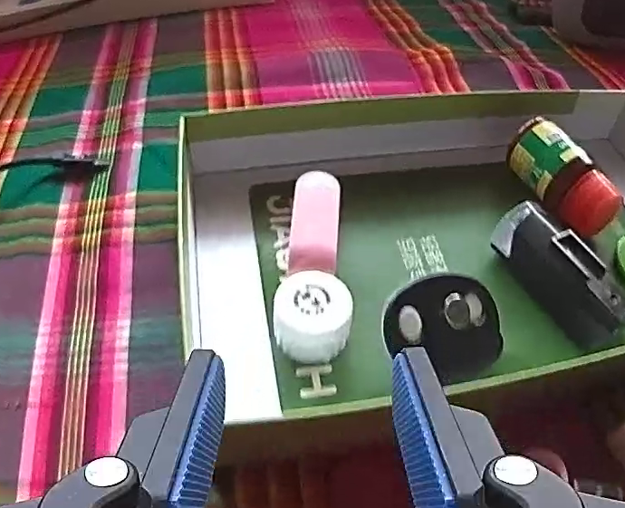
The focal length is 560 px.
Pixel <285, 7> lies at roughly forty centimetres from the camera.
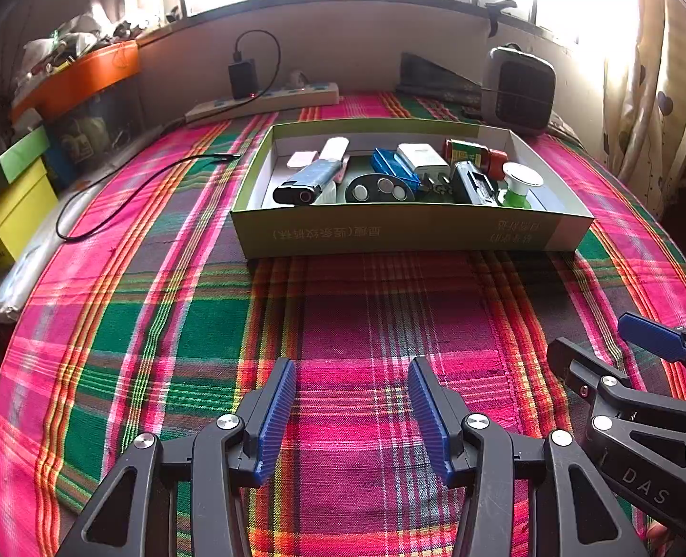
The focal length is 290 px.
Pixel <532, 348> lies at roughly thirteen centimetres from the camera.
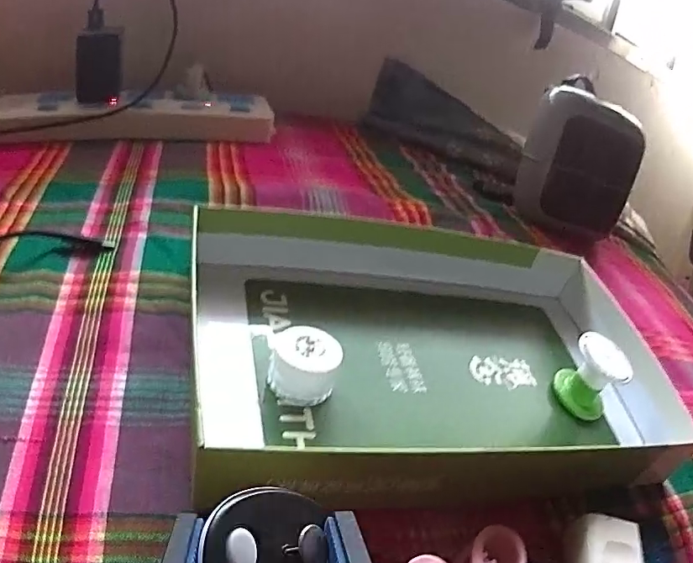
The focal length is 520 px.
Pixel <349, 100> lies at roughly fifty-five centimetres from the camera.
